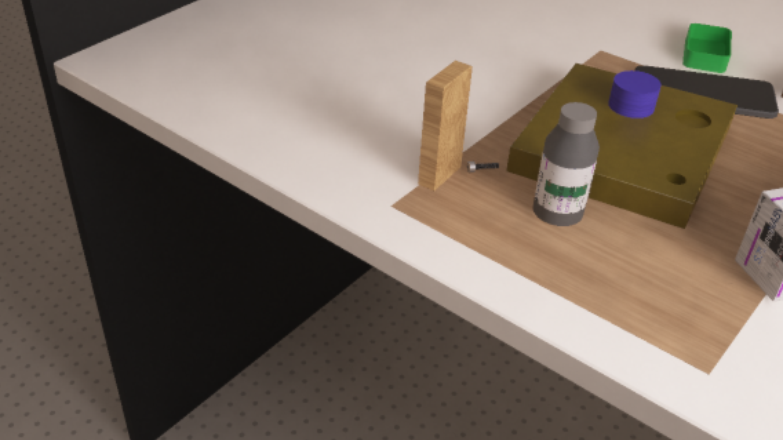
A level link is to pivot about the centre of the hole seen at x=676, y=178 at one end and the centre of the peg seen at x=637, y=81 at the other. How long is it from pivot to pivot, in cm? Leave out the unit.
12.6
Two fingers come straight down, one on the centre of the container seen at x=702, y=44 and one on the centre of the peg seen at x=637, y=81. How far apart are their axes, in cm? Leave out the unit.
21.6
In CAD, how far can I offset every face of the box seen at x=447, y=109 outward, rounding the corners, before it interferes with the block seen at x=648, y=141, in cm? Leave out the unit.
4.5
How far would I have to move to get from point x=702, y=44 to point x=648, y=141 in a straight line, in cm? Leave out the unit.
29.2
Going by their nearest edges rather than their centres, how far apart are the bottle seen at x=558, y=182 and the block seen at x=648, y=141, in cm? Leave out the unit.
1.0
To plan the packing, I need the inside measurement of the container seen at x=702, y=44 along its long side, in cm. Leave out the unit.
7.5
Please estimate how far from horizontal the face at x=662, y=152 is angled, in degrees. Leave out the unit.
0
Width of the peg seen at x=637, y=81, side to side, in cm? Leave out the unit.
4.6
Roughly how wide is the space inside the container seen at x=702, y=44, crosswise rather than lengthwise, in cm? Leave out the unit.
4.5
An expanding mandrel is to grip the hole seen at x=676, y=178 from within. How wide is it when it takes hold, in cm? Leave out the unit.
1.8
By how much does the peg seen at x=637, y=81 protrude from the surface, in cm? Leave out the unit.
2.9
